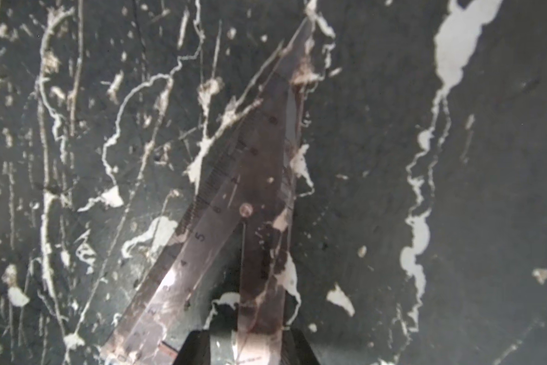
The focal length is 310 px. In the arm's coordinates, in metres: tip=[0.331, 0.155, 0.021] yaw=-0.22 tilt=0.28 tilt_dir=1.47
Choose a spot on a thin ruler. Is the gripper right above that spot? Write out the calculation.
Thin ruler: at (265, 253)
Spot straight below the gripper: (262, 325)
Gap right in the image ~ 0.000 m
Gap up in the image ~ 0.024 m
Image right, in the arm's axes = (cos(yaw), sin(yaw)) = (cos(-0.22), sin(-0.22)) = (0.976, -0.218)
Image up, in the arm's axes = (-sin(yaw), cos(yaw)) = (0.218, 0.976)
Move = gap right * image right + gap up * image up = 0.000 * (0.976, -0.218) + 0.024 * (0.218, 0.976) = (0.005, 0.023) m
Target = tip + move = (0.331, 0.155) + (0.005, 0.023) = (0.336, 0.178) m
Length of the move = sqrt(0.005**2 + 0.023**2) = 0.024 m
Lined up (within 0.02 m)? 0.024 >= 0.02, so no
